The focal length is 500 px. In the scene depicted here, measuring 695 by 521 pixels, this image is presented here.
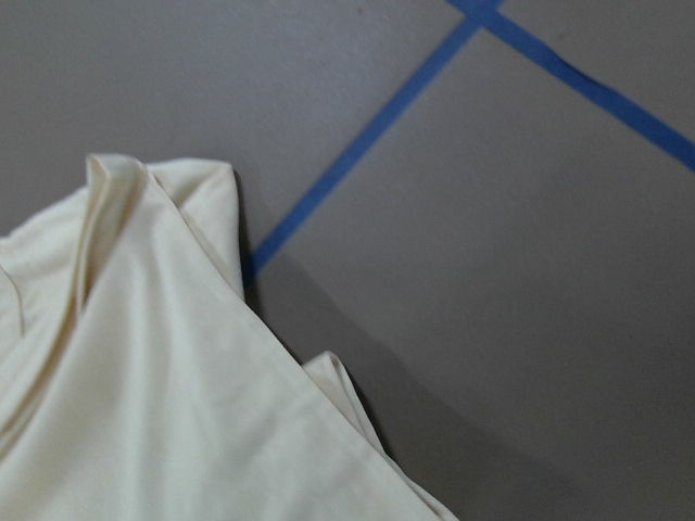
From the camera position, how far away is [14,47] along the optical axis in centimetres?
32.6

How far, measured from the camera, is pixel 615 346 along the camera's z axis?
20.7 centimetres

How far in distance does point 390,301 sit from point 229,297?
0.263 ft

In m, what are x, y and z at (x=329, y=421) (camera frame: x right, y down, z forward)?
(-0.009, 0.074, 0.228)

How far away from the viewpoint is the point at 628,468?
20.0 centimetres

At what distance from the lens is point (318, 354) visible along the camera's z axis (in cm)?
24.1

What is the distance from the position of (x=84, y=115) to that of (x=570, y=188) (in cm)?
27.5

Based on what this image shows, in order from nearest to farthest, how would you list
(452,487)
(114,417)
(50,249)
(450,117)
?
1. (452,487)
2. (450,117)
3. (114,417)
4. (50,249)

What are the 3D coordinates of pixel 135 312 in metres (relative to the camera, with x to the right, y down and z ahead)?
(-0.114, 0.028, 0.267)

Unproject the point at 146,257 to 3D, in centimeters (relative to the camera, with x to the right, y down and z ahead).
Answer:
(-10.8, -0.1, 26.8)

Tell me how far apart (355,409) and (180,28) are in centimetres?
23.4

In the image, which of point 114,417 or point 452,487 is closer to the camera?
point 452,487

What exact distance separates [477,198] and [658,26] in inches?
4.24

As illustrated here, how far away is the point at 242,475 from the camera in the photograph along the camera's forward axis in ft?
0.769

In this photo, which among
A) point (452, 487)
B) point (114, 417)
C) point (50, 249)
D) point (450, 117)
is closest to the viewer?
point (452, 487)

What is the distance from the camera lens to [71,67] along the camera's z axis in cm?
31.0

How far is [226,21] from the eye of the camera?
283mm

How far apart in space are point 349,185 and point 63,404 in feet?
0.644

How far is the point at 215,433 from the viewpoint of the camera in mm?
240

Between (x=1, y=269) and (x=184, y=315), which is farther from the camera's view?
(x=1, y=269)

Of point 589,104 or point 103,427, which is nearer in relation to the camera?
point 589,104

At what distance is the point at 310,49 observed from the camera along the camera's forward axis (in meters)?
0.266

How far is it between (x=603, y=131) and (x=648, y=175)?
27mm
